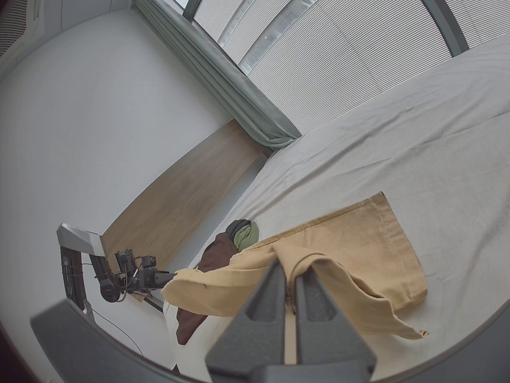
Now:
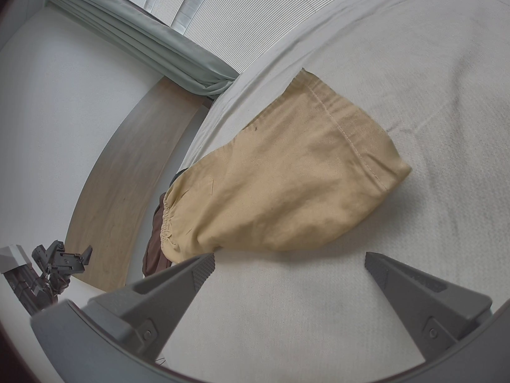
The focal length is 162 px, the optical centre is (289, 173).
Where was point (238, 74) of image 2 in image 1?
[300, 135]
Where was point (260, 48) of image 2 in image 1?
[324, 116]
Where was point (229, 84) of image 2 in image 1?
[291, 141]
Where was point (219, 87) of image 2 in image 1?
[281, 141]
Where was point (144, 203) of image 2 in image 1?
[190, 229]
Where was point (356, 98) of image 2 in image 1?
[416, 240]
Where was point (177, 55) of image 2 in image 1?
[250, 105]
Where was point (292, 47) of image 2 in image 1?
[362, 139]
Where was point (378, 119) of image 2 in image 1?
[426, 266]
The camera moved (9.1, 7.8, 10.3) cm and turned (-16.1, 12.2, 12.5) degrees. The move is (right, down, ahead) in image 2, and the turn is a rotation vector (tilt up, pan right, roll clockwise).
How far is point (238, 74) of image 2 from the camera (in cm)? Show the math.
In image 1: (300, 135)
Lens distortion: too large to triangulate
Estimated depth ≈ 110.5 cm
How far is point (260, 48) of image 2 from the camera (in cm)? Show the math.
In image 1: (324, 116)
Lens distortion: too large to triangulate
Estimated depth ≈ 96.0 cm
